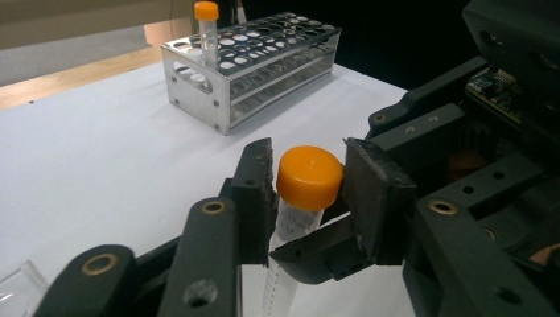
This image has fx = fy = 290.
Operator: Quick check: how far is point (118,126) from point (262,83), in millimetres? Tell me briefly.
Robot: About 169 mm, straight-line.
Operator: Point (131,21) and point (505,155): which of them is farther from the lens? Answer in a sentence.
Robot: I think point (131,21).
Operator: How much distance separates the camera from point (300,221), in millimetres? Tell me briefly.
Robot: Close to 97 mm.
Operator: Checking: how far is point (152,267) from my camera right now, in millimetres? Tell me briefly.
Robot: Roughly 65 mm from the viewpoint.
Operator: Which is nearer in depth, point (262,83) or point (513,293)? Tell me briefly.
Robot: Point (513,293), by the look of it.
Operator: does the camera sit more than 200 mm from point (118,126)
(Y/N)
Robot: Y
